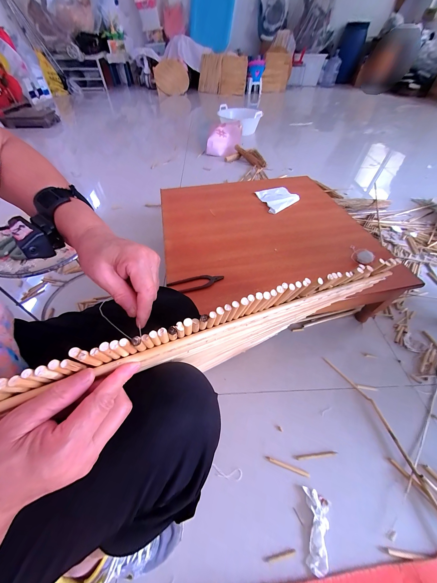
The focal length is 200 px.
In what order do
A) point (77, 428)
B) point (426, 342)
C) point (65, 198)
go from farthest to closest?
point (426, 342) > point (65, 198) > point (77, 428)

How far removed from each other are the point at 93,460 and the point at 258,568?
19.79 inches

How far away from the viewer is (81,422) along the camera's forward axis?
15.6cm

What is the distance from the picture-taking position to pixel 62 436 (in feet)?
0.486

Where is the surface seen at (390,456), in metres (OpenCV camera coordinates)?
(0.424, 0.406, 0.504)

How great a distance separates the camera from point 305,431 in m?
0.535

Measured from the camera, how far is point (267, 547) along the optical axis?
1.370ft

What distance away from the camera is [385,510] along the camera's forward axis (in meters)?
0.448

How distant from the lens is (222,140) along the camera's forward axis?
1.741 metres

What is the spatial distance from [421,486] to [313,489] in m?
0.247

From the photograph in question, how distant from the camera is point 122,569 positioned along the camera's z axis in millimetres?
350

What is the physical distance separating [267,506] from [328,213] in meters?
0.889

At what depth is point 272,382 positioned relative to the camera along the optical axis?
2.021ft

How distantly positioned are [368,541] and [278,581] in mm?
202

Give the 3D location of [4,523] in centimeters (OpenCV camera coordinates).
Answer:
(-15.3, 16.6, 14.7)

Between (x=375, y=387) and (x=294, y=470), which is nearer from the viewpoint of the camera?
(x=294, y=470)

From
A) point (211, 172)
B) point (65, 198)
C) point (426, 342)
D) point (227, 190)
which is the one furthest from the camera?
point (211, 172)

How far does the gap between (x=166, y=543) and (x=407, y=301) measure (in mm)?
1021

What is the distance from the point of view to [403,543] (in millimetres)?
417

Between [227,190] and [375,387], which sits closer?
[375,387]

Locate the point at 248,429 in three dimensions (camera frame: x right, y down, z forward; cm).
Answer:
(7.9, 36.8, 54.4)

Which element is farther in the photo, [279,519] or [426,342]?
[426,342]
